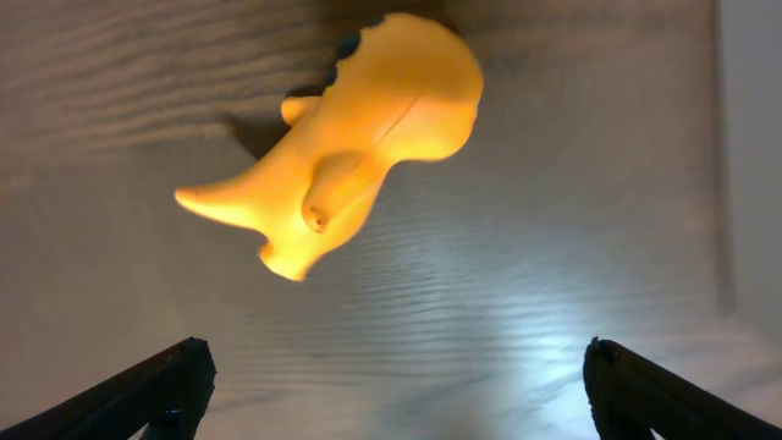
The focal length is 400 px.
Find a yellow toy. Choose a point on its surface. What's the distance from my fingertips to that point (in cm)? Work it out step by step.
Where the fingertips would meet: at (389, 361), depth ≈ 9.5 cm
Yellow toy: at (392, 114), depth ≈ 16.6 cm
Forward = object depth − fingertip depth = 16.6 − 9.5 = 7.1 cm
Right of the fingertips ≈ 0.0 cm
Down from the fingertips ≈ -7.8 cm
Total distance = √(forward² + right² + down²) = √(7.1² + 0.0² + (-7.8)²) = 10.5 cm
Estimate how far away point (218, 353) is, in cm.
28.0
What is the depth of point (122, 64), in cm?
23.8
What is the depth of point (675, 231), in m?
0.22
